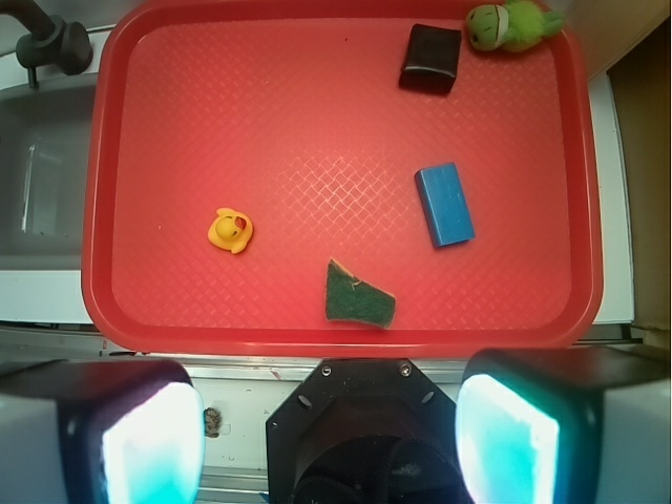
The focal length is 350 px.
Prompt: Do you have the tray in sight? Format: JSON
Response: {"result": true}

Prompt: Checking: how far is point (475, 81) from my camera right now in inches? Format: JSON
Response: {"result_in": 10.9}

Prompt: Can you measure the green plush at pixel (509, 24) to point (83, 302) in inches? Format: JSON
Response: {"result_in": 16.2}

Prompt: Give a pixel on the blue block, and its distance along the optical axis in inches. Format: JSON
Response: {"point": [444, 205], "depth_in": 10.1}

